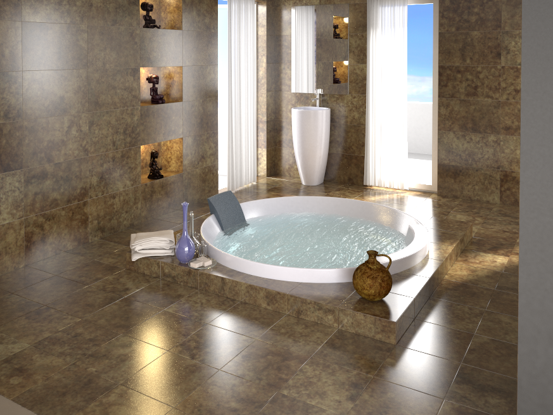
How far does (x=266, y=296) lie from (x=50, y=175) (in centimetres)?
194

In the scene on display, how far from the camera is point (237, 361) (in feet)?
9.98

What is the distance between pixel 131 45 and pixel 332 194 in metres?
2.74

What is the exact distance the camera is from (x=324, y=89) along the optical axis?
6497mm

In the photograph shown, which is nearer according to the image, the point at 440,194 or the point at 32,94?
the point at 32,94

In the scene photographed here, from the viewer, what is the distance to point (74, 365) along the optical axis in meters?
3.00

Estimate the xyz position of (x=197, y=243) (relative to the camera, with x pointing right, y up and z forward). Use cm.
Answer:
(-56, -24, 407)

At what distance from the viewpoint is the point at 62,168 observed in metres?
4.32

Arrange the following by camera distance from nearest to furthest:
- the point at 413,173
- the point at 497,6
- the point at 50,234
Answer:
the point at 50,234 < the point at 497,6 < the point at 413,173

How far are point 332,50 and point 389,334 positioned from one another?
399 cm

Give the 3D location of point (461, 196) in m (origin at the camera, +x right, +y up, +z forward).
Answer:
(1.97, 0.13, 6.01)

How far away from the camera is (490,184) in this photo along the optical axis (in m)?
5.82

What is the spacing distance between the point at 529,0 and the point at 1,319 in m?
3.27

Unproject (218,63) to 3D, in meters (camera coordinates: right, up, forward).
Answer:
(-0.74, 1.81, 6.83)

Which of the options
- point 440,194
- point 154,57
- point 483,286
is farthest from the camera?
point 440,194

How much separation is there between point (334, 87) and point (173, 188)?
2294 millimetres

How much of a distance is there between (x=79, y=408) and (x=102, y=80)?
266cm

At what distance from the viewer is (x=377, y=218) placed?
4976 millimetres

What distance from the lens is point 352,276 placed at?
12.0ft

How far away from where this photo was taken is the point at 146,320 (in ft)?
11.3

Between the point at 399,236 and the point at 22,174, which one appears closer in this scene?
the point at 22,174

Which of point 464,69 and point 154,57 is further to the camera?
point 464,69

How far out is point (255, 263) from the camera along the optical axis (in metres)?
3.72
